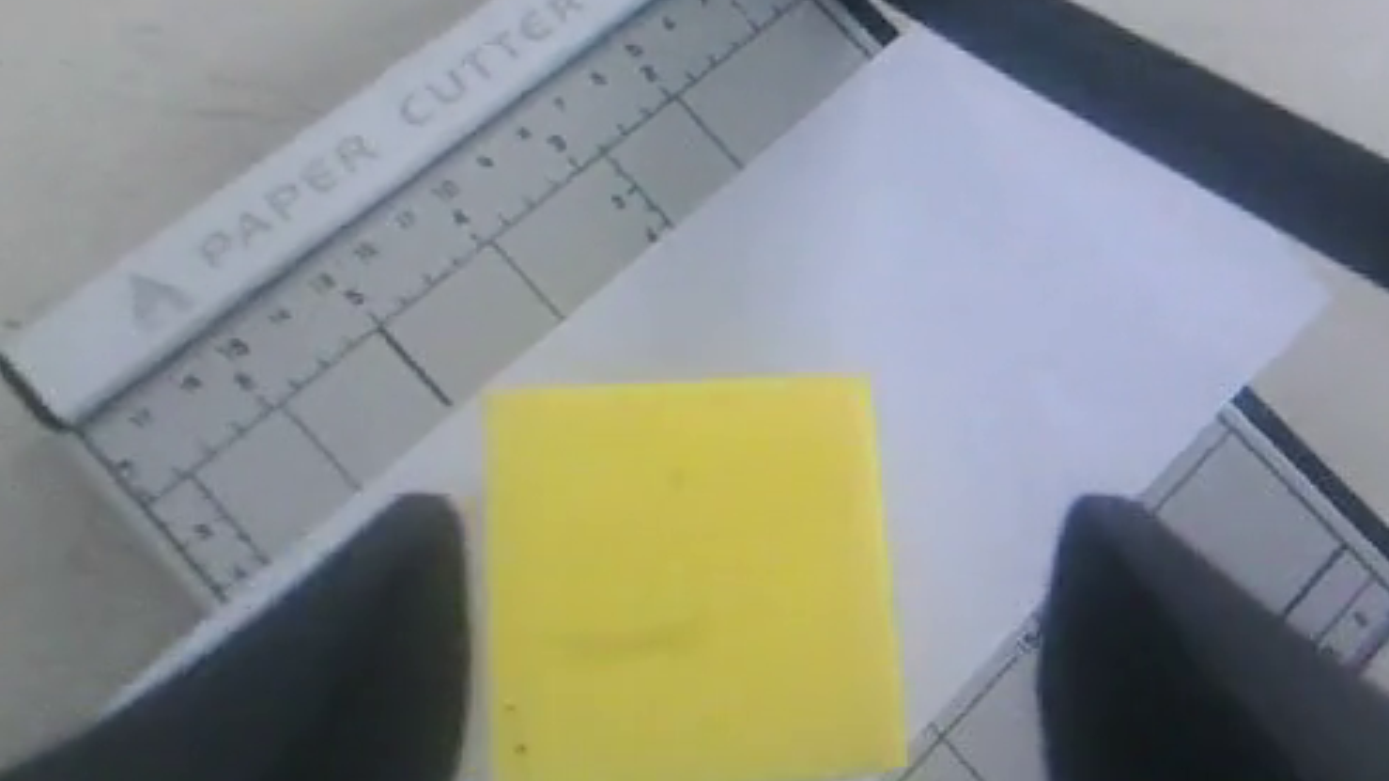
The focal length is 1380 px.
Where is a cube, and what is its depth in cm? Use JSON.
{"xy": [694, 582], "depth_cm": 20.9}
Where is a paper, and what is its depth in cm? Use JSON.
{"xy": [1018, 277], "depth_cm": 28.9}
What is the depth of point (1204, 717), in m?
0.092
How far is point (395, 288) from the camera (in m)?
0.268
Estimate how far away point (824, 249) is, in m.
0.285
